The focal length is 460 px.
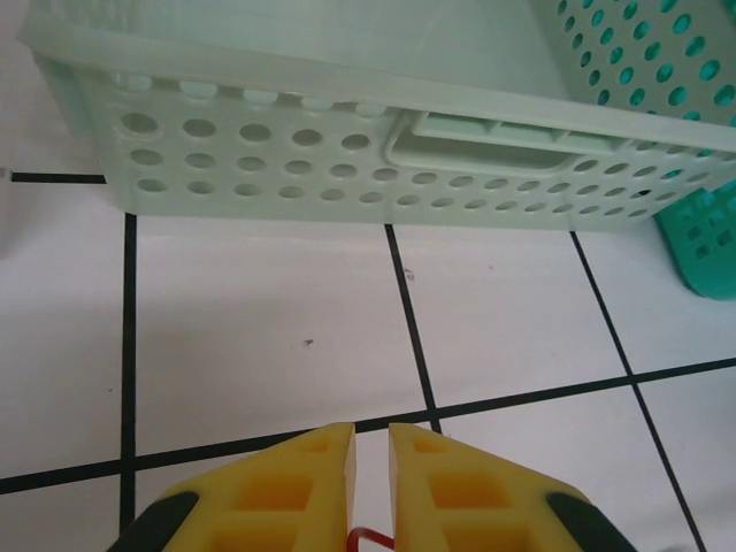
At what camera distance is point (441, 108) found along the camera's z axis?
113 millimetres

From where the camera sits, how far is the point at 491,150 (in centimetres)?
14.9

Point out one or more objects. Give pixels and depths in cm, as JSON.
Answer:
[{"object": "pale green basket wall", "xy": [346, 151], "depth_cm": 13.7}]

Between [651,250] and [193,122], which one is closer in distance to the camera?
[193,122]

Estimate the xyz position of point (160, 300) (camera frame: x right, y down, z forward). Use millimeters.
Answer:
(-69, 7, 153)

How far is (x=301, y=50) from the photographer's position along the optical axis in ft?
0.725

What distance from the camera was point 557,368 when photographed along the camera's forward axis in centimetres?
19.0

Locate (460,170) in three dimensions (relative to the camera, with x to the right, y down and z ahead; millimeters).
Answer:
(32, -36, 153)

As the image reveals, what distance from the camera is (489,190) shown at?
173mm

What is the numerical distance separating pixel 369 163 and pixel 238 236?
0.059 metres

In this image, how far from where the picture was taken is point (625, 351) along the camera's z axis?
20.5 centimetres

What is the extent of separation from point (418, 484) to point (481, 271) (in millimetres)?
143

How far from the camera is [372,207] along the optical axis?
17.5 centimetres

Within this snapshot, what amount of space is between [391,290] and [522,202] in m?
0.065

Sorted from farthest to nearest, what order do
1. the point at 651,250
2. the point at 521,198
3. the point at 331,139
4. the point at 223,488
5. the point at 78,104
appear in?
the point at 651,250 > the point at 521,198 > the point at 331,139 > the point at 78,104 > the point at 223,488

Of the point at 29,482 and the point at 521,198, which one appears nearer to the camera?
the point at 29,482

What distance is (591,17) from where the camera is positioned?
255mm

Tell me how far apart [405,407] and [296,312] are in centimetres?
5.2
